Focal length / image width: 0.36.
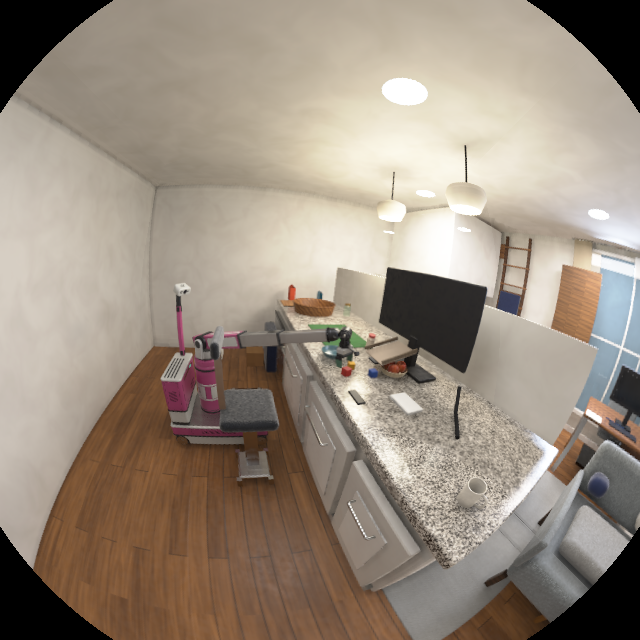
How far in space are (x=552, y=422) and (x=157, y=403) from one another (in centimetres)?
332.2

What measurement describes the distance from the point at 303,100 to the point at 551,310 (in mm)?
4072

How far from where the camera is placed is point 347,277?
10.431ft

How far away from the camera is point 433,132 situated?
3.664 feet

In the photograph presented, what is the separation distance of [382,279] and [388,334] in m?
0.585

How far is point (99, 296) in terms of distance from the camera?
5.367 ft

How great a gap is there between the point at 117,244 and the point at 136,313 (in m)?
1.112

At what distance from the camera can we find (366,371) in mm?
1476

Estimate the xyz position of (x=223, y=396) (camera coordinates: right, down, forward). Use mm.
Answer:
(-570, 452, 1222)

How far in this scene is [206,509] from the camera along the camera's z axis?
1061 mm

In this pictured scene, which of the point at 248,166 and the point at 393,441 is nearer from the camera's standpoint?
the point at 393,441

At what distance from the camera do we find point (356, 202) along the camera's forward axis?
11.994 feet

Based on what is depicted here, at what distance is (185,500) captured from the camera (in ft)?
3.518

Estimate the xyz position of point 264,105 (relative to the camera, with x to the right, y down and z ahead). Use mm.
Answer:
(-379, -1463, 1047)

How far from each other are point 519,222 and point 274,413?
3884 millimetres

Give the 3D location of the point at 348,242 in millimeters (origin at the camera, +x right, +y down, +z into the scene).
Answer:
(498, -1353, 3834)

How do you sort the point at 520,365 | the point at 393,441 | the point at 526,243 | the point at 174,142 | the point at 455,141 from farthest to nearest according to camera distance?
the point at 526,243
the point at 174,142
the point at 455,141
the point at 520,365
the point at 393,441

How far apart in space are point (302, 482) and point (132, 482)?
54.32 inches

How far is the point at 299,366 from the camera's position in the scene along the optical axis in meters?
1.872

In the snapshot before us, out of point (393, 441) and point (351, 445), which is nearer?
point (393, 441)

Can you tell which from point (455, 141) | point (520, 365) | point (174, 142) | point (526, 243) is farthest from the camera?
point (526, 243)

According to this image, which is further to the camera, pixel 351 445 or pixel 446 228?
pixel 446 228

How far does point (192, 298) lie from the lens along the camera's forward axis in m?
3.316
